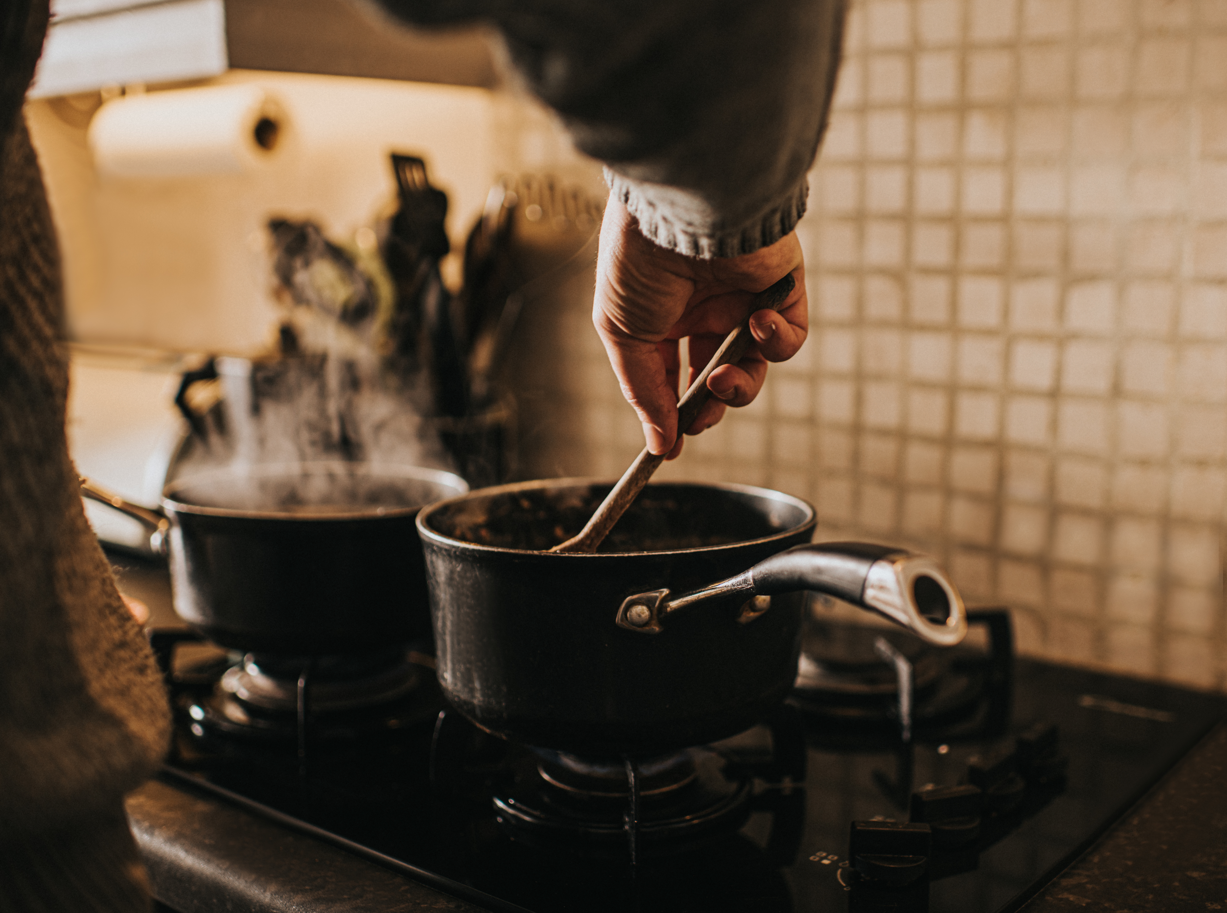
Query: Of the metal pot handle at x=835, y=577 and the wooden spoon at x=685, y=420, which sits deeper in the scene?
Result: Probably the wooden spoon.
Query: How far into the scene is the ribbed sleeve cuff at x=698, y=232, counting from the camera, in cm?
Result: 65.0 centimeters from the camera.
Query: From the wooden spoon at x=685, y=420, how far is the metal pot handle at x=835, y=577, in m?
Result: About 0.164 meters, straight-line.
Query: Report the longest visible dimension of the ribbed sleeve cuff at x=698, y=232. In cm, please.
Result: Best guess, 7.7 centimeters.
